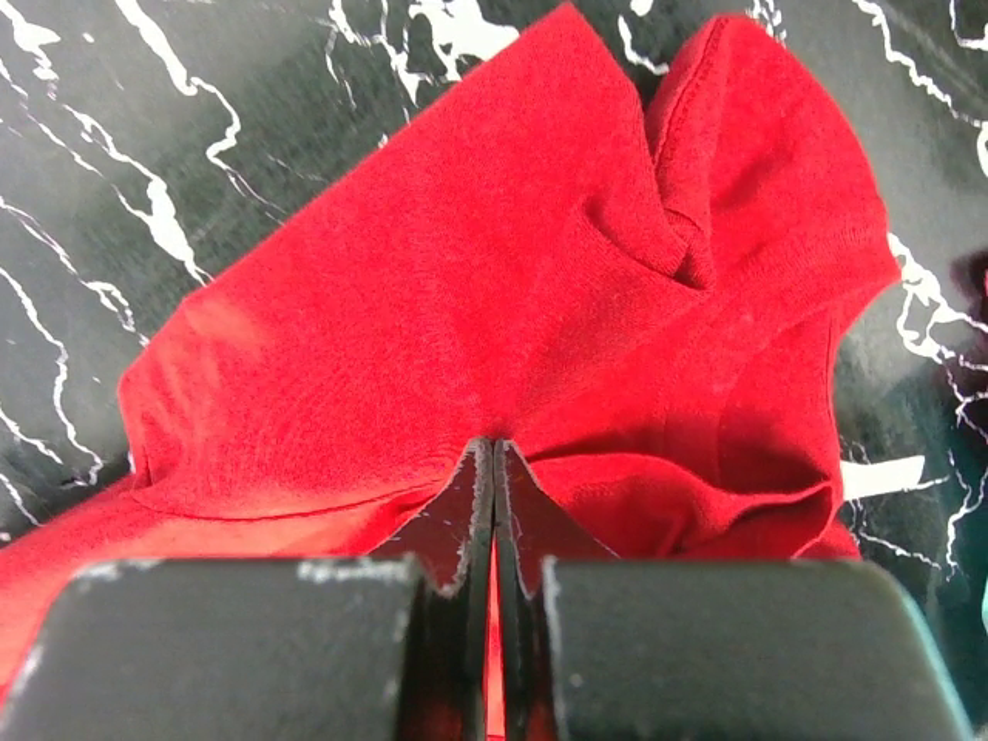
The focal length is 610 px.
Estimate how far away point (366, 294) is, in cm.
20.3
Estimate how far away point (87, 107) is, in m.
0.203
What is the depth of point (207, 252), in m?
0.217
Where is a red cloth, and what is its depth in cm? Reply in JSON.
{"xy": [564, 270], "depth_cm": 18.8}
